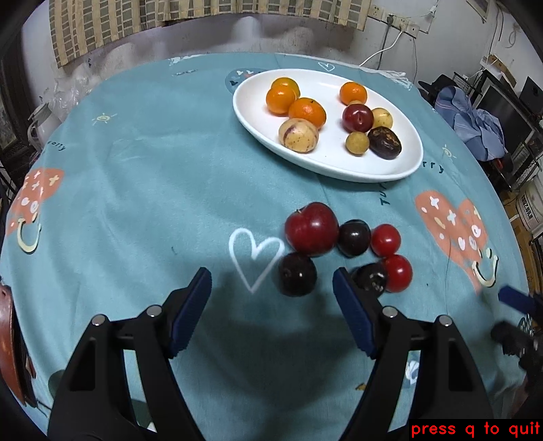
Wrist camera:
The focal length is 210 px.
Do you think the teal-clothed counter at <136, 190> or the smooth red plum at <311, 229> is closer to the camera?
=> the smooth red plum
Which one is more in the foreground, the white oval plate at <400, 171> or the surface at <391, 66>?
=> the white oval plate at <400, 171>
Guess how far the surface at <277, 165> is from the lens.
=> 20.2 cm
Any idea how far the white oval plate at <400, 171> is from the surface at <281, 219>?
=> 13.8 cm
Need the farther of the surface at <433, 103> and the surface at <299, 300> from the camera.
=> the surface at <433, 103>
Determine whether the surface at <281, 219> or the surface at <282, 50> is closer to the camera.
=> the surface at <281, 219>
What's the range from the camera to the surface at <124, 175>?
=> 18.0 cm
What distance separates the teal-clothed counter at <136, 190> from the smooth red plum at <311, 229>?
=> 16.7 cm
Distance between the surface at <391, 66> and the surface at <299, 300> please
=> 125.7 cm
